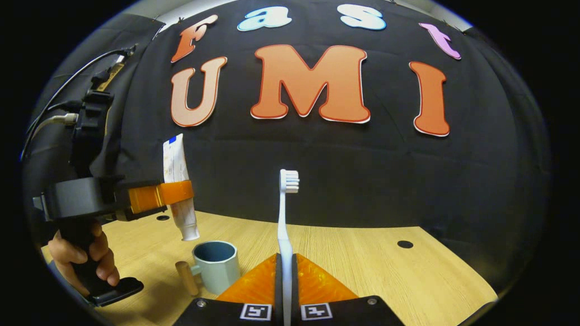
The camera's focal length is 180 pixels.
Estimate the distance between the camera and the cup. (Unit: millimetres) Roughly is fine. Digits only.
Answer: 187
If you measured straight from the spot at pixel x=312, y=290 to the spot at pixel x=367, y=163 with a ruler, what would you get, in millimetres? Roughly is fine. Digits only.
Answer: 438
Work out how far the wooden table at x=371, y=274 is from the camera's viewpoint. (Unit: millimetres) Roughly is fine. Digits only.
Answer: 259
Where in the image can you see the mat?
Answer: not in view
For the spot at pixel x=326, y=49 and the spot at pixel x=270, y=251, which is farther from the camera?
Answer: spot at pixel x=326, y=49
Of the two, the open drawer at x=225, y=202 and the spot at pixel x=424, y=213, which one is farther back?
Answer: not in frame
